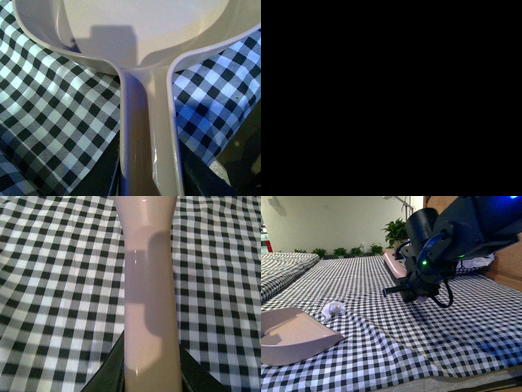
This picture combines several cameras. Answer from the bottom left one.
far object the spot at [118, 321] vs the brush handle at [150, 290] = spot at [118, 321]
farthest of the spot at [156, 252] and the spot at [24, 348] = spot at [24, 348]
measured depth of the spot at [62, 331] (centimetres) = 17
